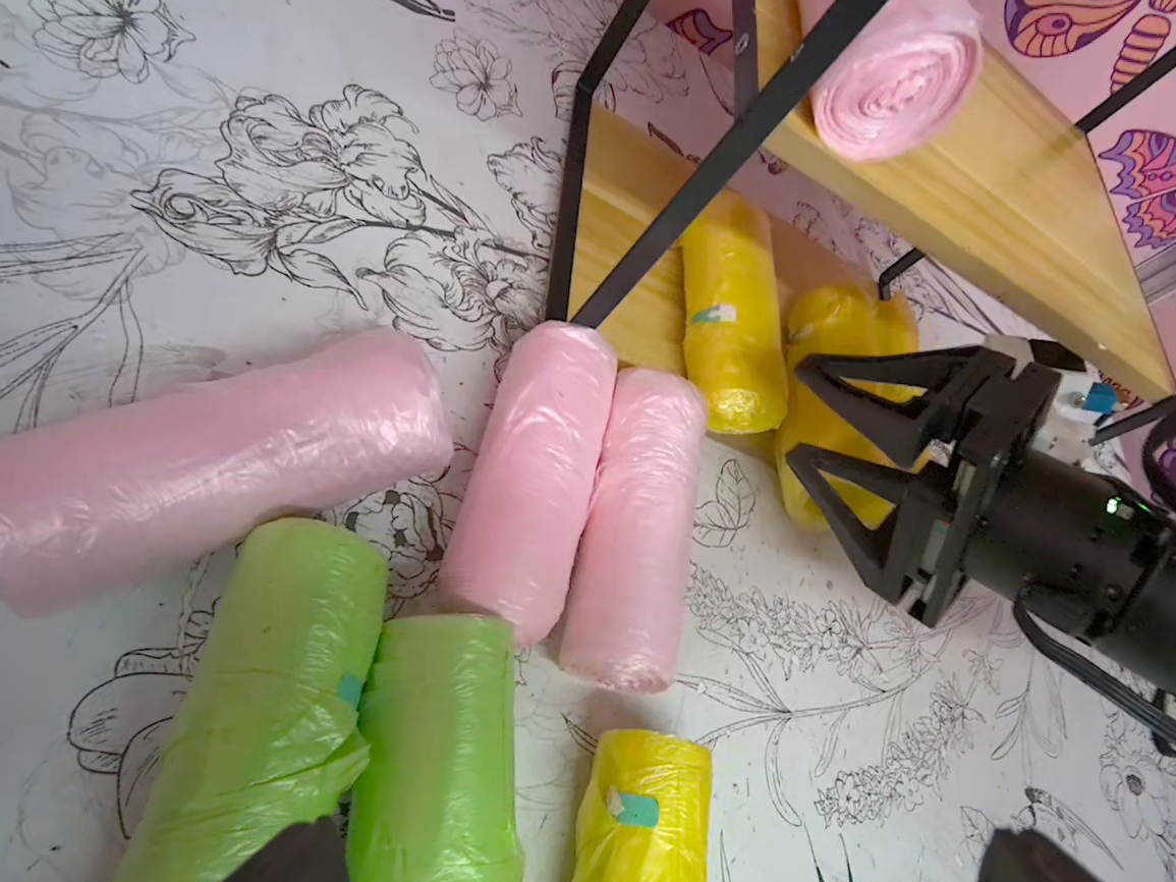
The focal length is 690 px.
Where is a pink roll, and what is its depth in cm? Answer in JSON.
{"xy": [93, 500], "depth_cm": 20.0}
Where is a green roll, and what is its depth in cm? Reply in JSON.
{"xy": [269, 751], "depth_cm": 19.6}
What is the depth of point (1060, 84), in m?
0.63
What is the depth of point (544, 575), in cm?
27.6
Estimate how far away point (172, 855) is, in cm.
17.9
